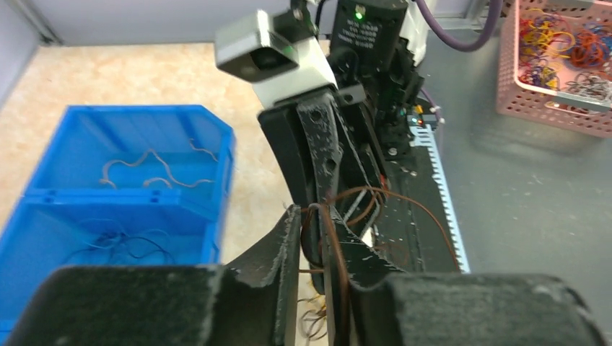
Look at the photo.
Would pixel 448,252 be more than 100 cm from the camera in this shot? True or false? False
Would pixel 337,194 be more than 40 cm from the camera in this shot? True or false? False
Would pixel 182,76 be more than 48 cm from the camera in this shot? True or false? True
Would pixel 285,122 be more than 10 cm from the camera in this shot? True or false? True
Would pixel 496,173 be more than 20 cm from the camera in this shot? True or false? True
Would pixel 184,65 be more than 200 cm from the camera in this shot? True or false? False
